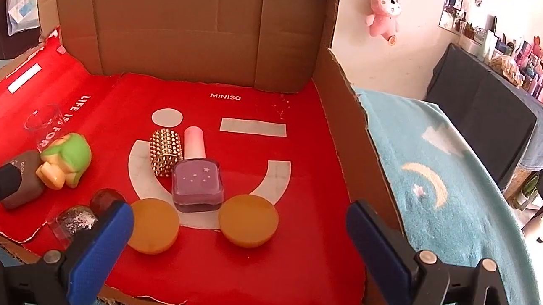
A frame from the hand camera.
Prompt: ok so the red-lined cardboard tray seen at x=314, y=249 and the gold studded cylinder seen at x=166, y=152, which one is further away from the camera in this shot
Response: gold studded cylinder

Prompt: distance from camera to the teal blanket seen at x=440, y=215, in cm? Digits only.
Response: 17.5

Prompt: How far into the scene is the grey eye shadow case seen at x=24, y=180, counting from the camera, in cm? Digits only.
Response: 14.5

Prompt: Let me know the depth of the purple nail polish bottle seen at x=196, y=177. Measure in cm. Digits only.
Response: 17.1

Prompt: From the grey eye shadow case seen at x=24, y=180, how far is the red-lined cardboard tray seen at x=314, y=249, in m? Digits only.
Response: 0.218

